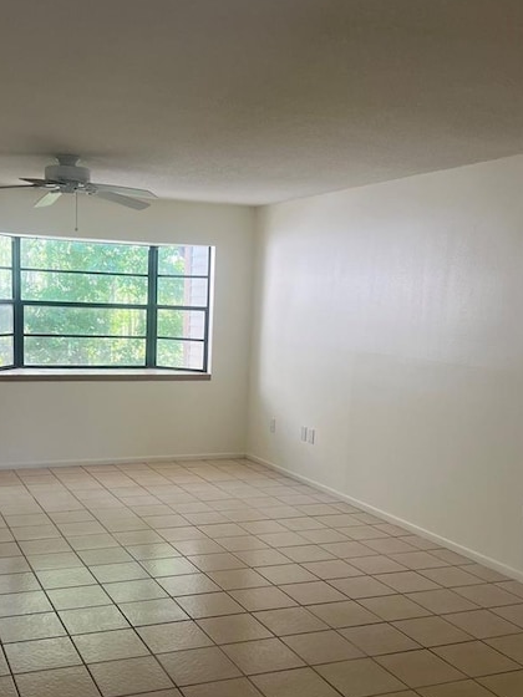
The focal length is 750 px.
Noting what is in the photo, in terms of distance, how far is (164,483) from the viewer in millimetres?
5755

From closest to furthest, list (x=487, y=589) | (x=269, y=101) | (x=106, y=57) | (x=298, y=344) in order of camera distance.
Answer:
1. (x=106, y=57)
2. (x=269, y=101)
3. (x=487, y=589)
4. (x=298, y=344)

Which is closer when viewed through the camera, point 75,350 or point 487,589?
point 487,589

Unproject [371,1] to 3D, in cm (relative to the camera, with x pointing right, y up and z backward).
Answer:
(29, 92, -213)

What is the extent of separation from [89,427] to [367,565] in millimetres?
3032

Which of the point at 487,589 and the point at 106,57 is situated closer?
the point at 106,57

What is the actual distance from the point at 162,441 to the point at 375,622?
3.55 m

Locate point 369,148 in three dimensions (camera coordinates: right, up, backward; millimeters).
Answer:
(544, 1013, -4013)

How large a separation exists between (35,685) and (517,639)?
204 centimetres

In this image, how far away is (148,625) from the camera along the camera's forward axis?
10.3ft

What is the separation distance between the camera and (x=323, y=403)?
573 cm

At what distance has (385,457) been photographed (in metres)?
5.01

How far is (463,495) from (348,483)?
1.20 metres

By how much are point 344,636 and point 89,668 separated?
3.61 ft

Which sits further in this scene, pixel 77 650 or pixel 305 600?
pixel 305 600

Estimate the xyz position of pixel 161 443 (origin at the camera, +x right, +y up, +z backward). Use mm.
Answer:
(-886, -843, -6560)

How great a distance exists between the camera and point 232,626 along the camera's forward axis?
125 inches

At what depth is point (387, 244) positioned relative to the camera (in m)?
5.05

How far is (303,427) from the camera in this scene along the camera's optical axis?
236 inches

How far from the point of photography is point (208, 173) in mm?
4879

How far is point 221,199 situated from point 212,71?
347 centimetres

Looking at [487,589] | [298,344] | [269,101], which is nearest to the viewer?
[269,101]

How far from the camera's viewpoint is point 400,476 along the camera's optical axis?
486 centimetres
